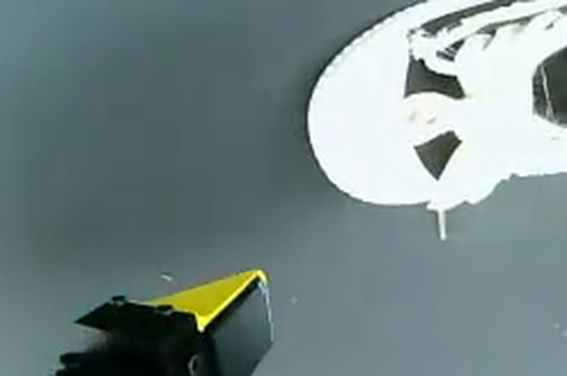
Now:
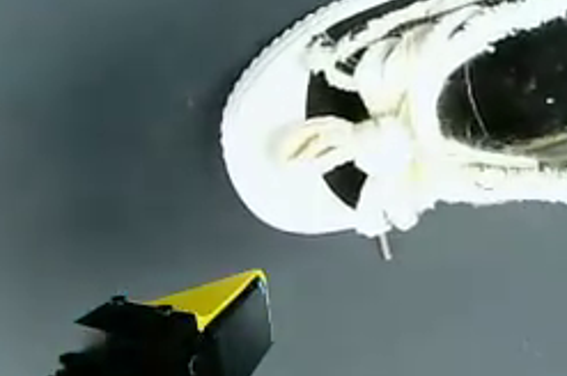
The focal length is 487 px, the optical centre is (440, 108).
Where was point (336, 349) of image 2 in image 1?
[385, 327]
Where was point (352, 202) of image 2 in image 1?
[437, 173]
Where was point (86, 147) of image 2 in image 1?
[155, 125]
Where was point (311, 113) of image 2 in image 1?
[410, 92]
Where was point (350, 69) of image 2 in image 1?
[450, 57]
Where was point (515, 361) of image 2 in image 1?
[545, 341]
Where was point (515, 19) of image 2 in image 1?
out of view
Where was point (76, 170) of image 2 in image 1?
[142, 147]
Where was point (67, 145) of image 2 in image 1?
[135, 122]
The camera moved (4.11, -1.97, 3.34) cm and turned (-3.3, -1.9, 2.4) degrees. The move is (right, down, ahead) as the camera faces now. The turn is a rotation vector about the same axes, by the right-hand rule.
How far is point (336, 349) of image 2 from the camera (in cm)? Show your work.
In image 1: (385, 327)
Lens distortion: too large to triangulate
Estimated depth ≈ 25.3 cm
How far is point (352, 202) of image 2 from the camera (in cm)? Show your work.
In image 1: (437, 173)
Lens distortion: small
Corrected for the turn = (437, 173) rotated by (3.3, 1.9, -2.4) degrees = (455, 144)
Disparity in x = 455 − 352 = 103 px
Pixels from centre = 455 − 440 = 15 px
Depth = (focal length × move right − pixels from centre × move ahead) / disparity = (487 × 4.11 − 15 × 3.34) / 103 = (2001.57 − 50.1) / 103 = 1951.47 / 103 = 18.9 cm
